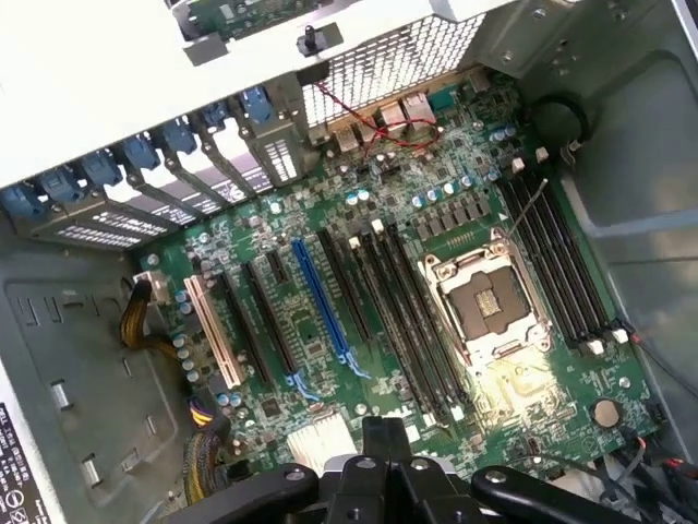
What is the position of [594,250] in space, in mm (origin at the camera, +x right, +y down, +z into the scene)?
(190, -13, 329)

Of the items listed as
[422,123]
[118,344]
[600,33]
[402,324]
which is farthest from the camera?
[402,324]

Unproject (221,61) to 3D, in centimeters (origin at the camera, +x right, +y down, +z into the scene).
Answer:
(-5.3, -8.6, 17.8)

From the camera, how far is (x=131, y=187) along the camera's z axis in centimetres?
21.8

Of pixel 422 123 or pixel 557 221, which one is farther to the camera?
pixel 557 221

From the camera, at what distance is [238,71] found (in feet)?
0.584

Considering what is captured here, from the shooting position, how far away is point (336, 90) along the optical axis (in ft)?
0.828

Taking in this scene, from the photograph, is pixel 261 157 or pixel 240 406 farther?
pixel 240 406

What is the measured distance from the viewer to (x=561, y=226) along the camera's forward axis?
32.7cm

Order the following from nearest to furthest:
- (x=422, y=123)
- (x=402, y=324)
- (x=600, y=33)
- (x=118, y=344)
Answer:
(x=600, y=33) → (x=118, y=344) → (x=422, y=123) → (x=402, y=324)

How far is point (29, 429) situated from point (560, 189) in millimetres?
360

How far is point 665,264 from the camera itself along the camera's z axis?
267 millimetres

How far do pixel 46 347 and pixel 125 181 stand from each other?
0.291ft

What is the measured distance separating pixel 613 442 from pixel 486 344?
4.92 inches

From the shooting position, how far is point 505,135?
1.090 ft

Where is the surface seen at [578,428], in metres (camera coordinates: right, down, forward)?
(0.176, 0.123, 0.325)

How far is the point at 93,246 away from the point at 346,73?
7.52 inches

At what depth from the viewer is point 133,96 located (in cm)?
17.6

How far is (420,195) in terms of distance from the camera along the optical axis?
1.084ft

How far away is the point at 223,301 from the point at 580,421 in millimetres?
288

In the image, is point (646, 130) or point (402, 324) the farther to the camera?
point (402, 324)

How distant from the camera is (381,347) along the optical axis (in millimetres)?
325

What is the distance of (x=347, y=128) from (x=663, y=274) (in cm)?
23.3
